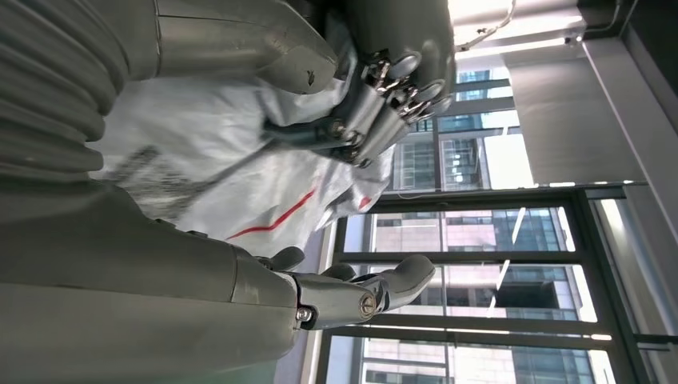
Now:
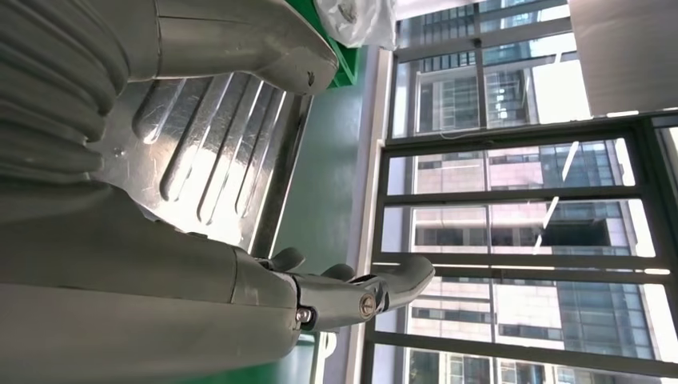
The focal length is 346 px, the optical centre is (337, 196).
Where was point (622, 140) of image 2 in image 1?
[562, 208]
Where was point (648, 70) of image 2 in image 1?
[580, 148]
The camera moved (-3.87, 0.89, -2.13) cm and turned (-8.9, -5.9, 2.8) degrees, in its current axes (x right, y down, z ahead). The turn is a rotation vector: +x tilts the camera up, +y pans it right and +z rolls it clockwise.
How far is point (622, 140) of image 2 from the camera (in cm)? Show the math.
Match in image 1: (562, 208)
Lens distortion: small
Without the rotation = (562, 208) rotated by (8.9, 5.9, -2.8) degrees = (618, 140)
Parallax in x = 618 - 622 = -4 px, too small to triangulate
Depth by eye ≈ 248.1 cm
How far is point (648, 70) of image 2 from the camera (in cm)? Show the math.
Match in image 1: (580, 148)
Lens distortion: small
Without the rotation = (580, 148) rotated by (8.9, 5.9, -2.8) degrees = (645, 70)
Parallax in x = 645 - 648 = -3 px, too small to triangulate
Depth by eye ≈ 249.3 cm
